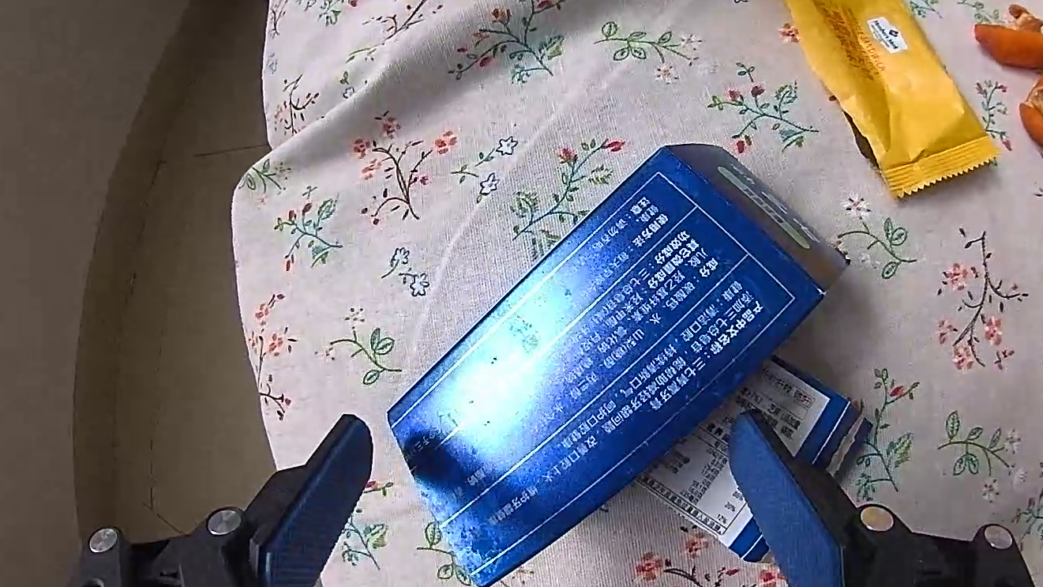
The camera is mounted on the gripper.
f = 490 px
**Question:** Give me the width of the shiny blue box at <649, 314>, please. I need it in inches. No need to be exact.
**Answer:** Approximately 2 inches.

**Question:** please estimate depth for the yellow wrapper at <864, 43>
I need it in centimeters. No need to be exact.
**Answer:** Approximately 15 centimeters.

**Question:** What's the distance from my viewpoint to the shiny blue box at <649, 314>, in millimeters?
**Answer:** Approximately 108 millimeters.

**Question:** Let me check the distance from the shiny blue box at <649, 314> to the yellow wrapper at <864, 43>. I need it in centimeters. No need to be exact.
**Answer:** Approximately 16 centimeters.

